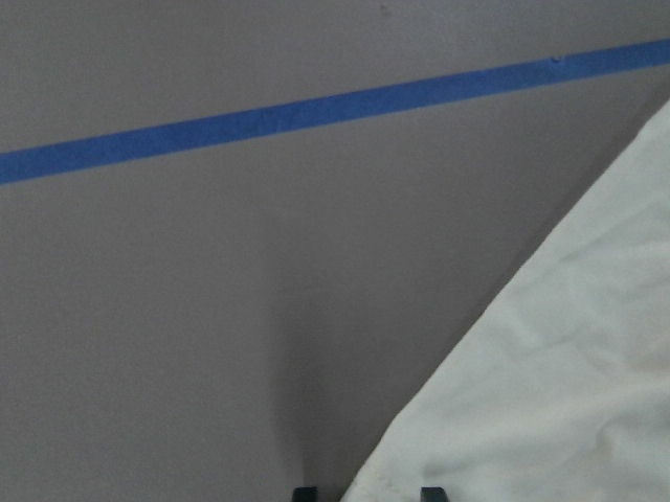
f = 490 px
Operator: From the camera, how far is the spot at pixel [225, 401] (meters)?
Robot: Approx. 0.158m.
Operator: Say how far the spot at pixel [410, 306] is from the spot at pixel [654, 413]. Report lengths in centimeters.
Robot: Approx. 9.5cm.
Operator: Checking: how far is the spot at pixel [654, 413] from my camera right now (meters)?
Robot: Approx. 0.171m.
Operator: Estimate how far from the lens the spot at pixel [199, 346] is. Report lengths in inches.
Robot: Approx. 6.2in.
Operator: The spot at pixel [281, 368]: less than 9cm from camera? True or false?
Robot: False.
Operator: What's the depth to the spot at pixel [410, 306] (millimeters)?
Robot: Approx. 169mm.
